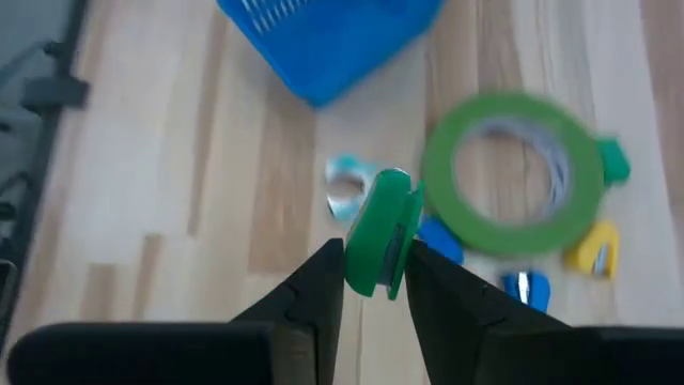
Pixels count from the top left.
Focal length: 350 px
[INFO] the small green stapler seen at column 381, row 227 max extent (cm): 4.1
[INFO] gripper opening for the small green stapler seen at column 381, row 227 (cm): 1.8
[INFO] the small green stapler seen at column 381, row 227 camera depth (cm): 10.3
